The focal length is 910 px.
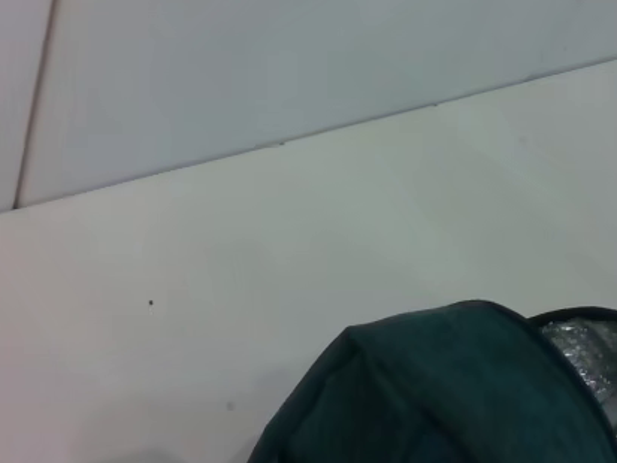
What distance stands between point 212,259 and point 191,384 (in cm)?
7.2

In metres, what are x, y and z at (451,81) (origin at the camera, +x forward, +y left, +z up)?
(0.579, -0.092, 0.097)

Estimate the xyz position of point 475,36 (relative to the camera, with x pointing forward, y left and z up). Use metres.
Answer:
(0.550, -0.102, 0.119)

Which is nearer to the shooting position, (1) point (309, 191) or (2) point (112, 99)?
(2) point (112, 99)

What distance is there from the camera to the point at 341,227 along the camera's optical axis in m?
0.484

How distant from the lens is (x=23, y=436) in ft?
1.145

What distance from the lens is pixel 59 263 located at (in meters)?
0.406

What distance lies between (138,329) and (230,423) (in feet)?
0.190

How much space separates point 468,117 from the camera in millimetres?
596

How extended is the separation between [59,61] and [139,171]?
95mm

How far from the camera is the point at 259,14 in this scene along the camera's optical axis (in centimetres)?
41.3

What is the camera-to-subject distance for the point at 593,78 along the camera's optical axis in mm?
690

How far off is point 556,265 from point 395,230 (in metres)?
0.104

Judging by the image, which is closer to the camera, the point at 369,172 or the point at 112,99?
the point at 112,99

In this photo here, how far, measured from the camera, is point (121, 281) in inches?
16.19

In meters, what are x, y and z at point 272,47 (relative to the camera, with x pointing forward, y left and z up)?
(0.437, 0.017, 0.088)

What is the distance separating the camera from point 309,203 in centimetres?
48.7

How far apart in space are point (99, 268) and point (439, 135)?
25.0 centimetres

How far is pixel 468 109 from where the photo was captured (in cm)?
60.1

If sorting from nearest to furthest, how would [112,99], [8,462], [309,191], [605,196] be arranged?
[8,462], [112,99], [309,191], [605,196]

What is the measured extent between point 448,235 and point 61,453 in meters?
0.248

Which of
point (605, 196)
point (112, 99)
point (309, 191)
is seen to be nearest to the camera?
point (112, 99)
